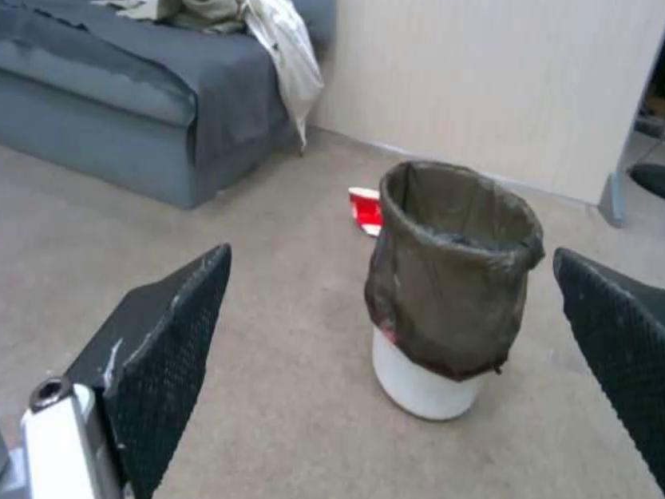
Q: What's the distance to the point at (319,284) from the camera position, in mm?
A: 868
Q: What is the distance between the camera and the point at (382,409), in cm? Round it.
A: 63
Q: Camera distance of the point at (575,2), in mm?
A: 1293
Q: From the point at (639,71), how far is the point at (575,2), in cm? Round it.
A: 29
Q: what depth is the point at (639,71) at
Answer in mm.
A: 1307
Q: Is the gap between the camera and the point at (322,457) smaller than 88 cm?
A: Yes.
